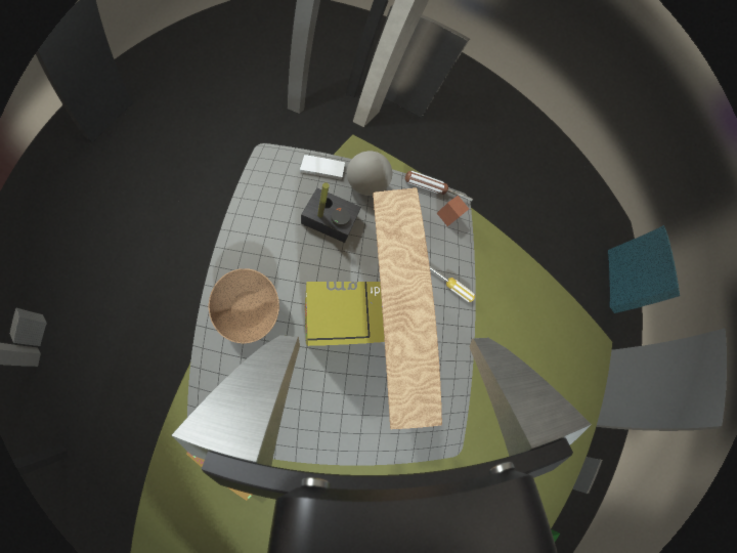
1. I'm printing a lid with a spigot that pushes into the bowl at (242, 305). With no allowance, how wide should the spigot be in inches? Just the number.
3.2
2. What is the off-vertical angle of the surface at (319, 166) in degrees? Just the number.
90
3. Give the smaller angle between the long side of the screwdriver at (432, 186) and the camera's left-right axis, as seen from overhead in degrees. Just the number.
8
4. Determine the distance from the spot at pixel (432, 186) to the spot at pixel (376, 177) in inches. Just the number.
4.9
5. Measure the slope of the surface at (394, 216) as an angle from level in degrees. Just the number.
23
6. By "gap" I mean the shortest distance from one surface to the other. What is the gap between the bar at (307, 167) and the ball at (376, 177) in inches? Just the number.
0.5
